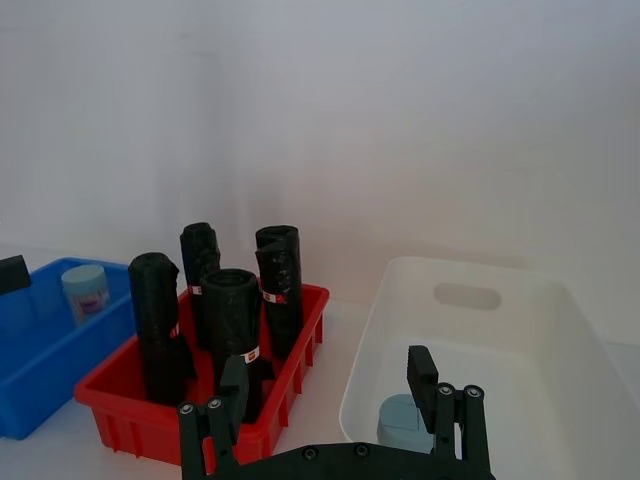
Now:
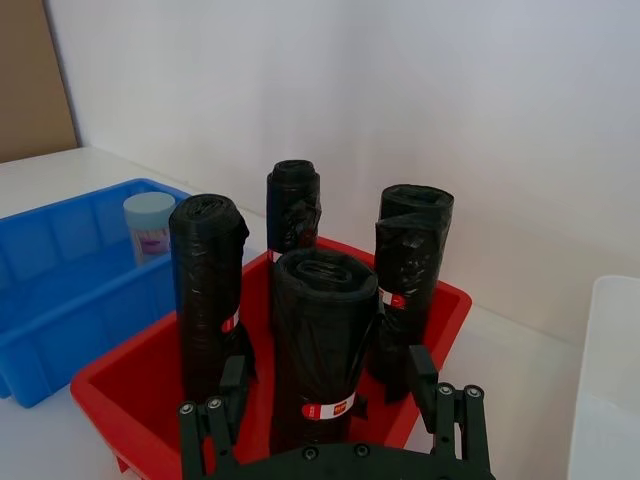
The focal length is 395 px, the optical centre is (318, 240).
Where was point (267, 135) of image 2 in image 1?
[167, 207]
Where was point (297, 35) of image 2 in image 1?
[179, 134]
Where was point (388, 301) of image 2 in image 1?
[274, 300]
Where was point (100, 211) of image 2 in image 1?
[33, 291]
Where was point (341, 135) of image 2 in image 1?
[225, 199]
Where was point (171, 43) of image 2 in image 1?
[71, 145]
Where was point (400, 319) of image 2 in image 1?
[283, 309]
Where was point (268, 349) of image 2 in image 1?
[200, 359]
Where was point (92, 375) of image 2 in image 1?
[87, 383]
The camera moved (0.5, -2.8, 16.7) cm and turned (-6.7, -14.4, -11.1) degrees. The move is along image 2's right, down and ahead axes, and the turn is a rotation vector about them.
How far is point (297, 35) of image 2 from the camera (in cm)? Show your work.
Same point in image 1: (179, 134)
Lens distortion: small
Corrected for the turn = (179, 134) rotated by (6.7, 14.4, 11.1) degrees = (306, 74)
Disparity in y = 74 - 35 = 39 px
Pixels from centre = 74 - 240 = -166 px
Depth = (focal length * move down - pixels from centre * move ahead) / disparity = (395 * (-2.8) - (-166) * 16.7) / 39 = (-1106 - (-2772.2)) / 39 = 1666.2 / 39 = 42.7 cm
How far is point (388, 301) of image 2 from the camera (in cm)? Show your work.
Same point in image 1: (274, 300)
Lens distortion: small
Corrected for the turn = (274, 300) rotated by (6.7, 14.4, 11.1) degrees = (367, 254)
Disparity in y = 254 - 301 = -47 px
Pixels from centre = 254 - 240 = 14 px
Depth = (focal length * move down - pixels from centre * move ahead) / disparity = (395 * (-2.8) - 14 * 16.7) / (-47) = (-1106 - 233.8) / (-47) = -1339.8 / (-47) = 28.5 cm
